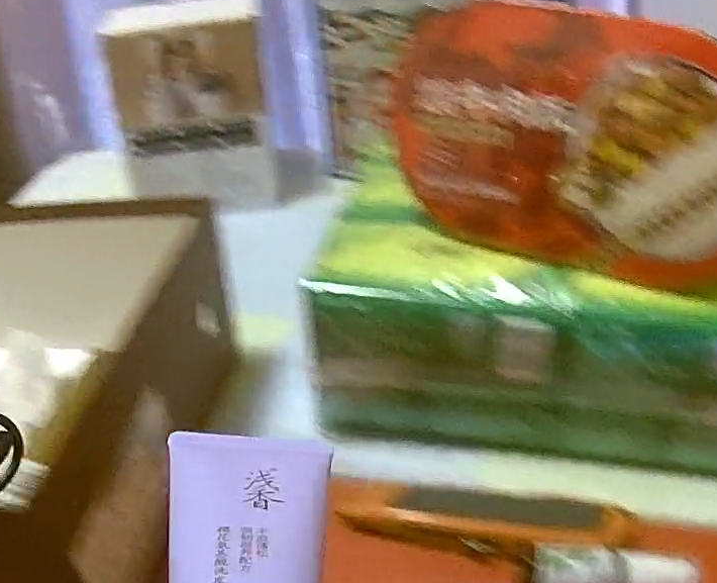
**Question:** What distance is there between pixel (645,119) and the box @ (136,463)?
**Answer:** 0.291 metres

**Question:** Please report the distance between the lens and pixel (398,253).
**Answer:** 0.406 metres

**Question:** the depth at pixel (591,18)?
**Answer:** 0.347 metres

